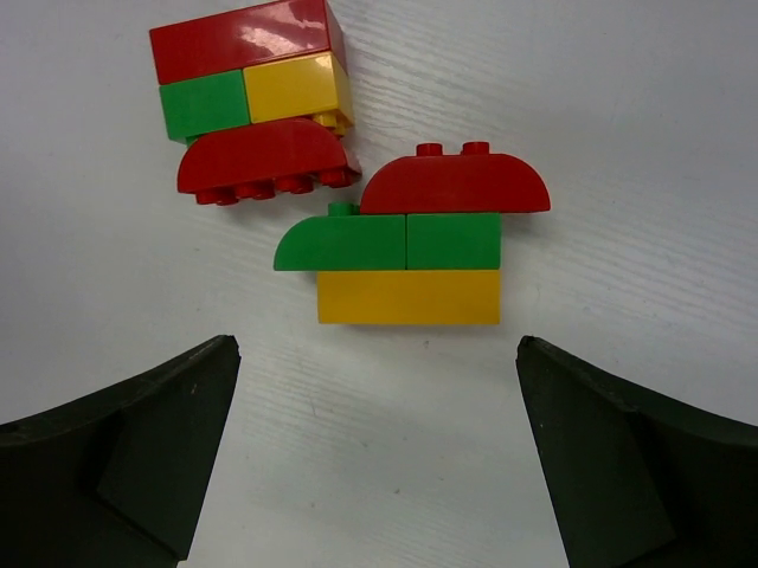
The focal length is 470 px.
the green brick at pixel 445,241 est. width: 1.8 centimetres
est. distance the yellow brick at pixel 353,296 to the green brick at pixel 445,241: 3.7 centimetres
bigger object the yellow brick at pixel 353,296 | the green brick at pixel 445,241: the yellow brick
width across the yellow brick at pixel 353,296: 1.8 centimetres
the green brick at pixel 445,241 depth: 15.7 centimetres
